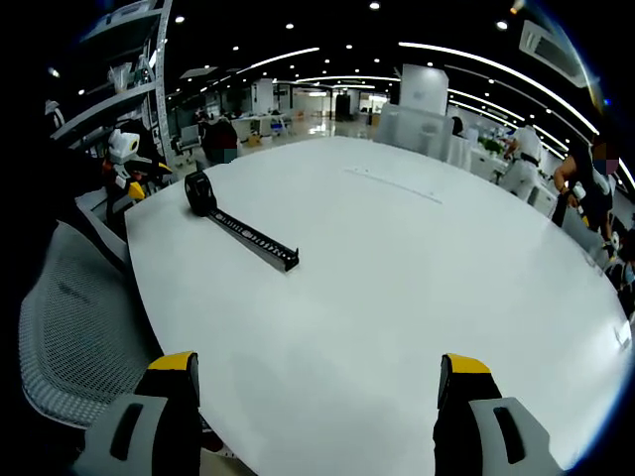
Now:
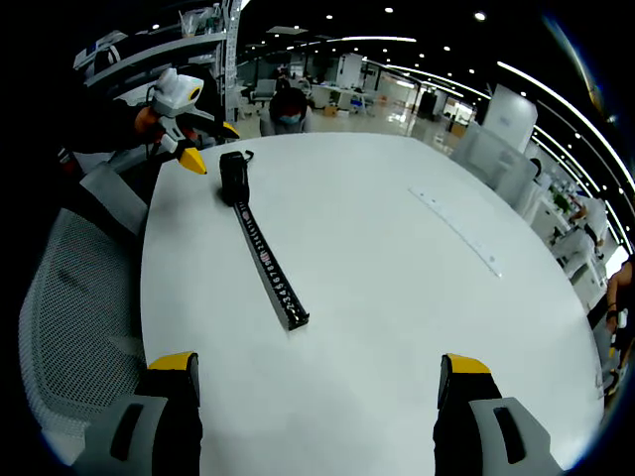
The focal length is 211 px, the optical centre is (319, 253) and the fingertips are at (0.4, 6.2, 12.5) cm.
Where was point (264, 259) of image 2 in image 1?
[246, 235]
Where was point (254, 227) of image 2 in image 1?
[230, 220]
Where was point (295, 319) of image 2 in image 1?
[289, 260]
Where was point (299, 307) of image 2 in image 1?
[288, 252]
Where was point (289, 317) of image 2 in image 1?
[283, 260]
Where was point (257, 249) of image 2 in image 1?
[238, 231]
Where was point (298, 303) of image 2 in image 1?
[287, 249]
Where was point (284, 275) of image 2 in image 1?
[268, 237]
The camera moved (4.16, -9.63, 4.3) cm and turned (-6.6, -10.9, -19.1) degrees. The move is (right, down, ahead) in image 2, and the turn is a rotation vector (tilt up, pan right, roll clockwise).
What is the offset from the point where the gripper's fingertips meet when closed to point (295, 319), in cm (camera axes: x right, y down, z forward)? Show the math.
In image 1: (289, 260)
Lens distortion: small
With the camera's turn undone = (289, 260) rotated by (6.6, 10.9, 19.1) degrees = (332, 233)
Disparity in y = 233 - 319 = -86 px
Pixels from centre = 233 - 253 = -20 px
Depth = (focal length * move down - pixels from centre * move ahead) / disparity = (211 * (-9.63) - (-20) * 4.3) / (-86) = (-2031.93 - (-86)) / (-86) = -1945.93 / (-86) = 22.6 cm
Right of the camera: about -2.7 cm
Down from the camera: about 7.4 cm
From the fingertips = (right, down, depth) - fingertips = (-2.7, 7.4, 22.6) - (0.4, 6.2, 12.5) = (-3.1, 1.2, 10.1) cm
Between the fingers? no
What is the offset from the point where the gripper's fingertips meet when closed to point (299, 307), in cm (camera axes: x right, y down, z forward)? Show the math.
In image 1: (288, 252)
Lens distortion: small
With the camera's turn undone = (288, 252) rotated by (6.6, 10.9, 19.1) degrees = (334, 225)
Disparity in y = 225 - 307 = -82 px
Pixels from centre = 225 - 253 = -28 px
Depth = (focal length * move down - pixels from centre * move ahead) / disparity = (211 * (-9.63) - (-28) * 4.3) / (-82) = (-2031.93 - (-120.4)) / (-82) = -1911.53 / (-82) = 23.3 cm
Right of the camera: about -2.3 cm
Down from the camera: about 6.2 cm
From the fingertips = (right, down, depth) - fingertips = (-2.3, 6.2, 23.3) - (0.4, 6.2, 12.5) = (-2.7, 0.0, 10.8) cm
Between the fingers? no
